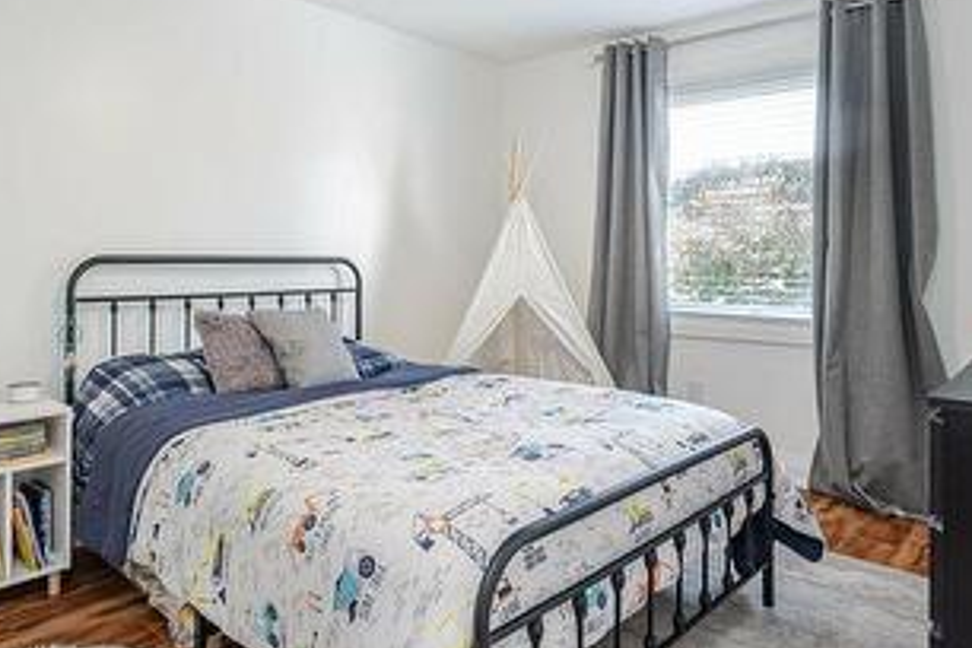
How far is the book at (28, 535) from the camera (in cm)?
261.7
